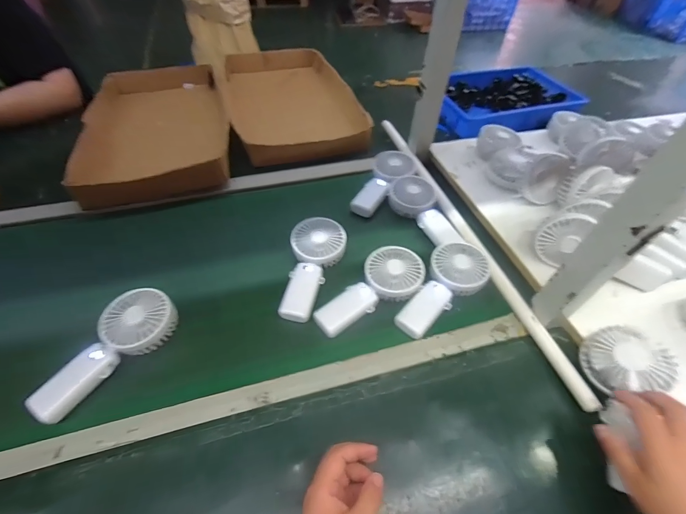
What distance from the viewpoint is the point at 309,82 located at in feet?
3.22

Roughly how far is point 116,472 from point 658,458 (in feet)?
1.77

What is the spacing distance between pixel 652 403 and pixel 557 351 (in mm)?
109

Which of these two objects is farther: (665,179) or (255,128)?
(255,128)

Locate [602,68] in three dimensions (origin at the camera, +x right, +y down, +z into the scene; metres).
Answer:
(0.834, -0.608, 1.062)

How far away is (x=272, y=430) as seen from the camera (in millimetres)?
385

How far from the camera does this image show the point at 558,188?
0.59 m

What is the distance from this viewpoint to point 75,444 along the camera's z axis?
369 mm

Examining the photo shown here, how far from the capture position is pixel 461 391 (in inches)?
16.40

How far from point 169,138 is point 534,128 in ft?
2.92

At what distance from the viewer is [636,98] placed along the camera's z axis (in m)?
1.03

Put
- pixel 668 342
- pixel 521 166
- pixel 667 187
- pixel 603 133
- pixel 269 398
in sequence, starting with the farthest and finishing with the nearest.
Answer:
pixel 603 133, pixel 521 166, pixel 668 342, pixel 269 398, pixel 667 187

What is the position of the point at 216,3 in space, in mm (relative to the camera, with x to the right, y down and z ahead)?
(-576, -1161, 1510)

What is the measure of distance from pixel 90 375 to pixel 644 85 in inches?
60.18

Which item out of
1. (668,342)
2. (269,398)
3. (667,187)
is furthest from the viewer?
(668,342)

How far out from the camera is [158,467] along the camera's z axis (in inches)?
14.38

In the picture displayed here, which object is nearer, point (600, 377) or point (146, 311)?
point (600, 377)

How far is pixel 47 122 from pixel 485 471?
1.16 meters

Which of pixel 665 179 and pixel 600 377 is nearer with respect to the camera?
pixel 665 179

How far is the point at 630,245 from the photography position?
330 millimetres

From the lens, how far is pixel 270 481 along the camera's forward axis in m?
0.36

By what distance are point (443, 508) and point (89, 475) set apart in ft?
1.23

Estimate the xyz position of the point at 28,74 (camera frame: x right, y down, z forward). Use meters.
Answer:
(-0.808, -0.468, 0.848)
